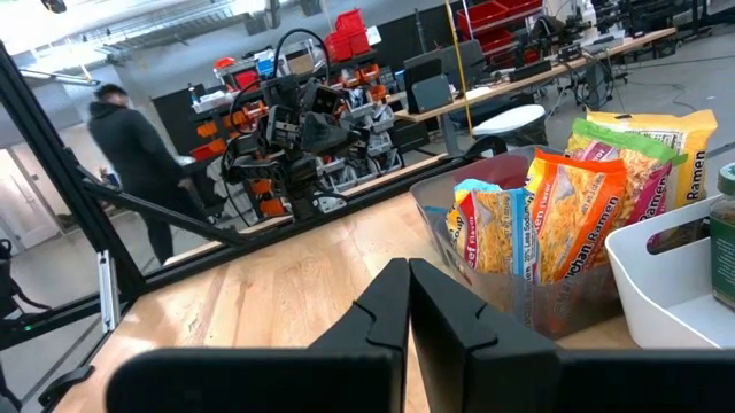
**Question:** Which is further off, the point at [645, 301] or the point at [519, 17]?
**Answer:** point at [519, 17]

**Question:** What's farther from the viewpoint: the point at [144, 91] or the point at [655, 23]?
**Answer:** point at [144, 91]

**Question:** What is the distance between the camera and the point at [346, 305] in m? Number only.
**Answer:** 0.46

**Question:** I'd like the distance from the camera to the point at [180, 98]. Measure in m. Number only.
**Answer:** 4.64

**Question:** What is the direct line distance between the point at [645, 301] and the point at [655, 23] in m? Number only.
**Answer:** 3.29

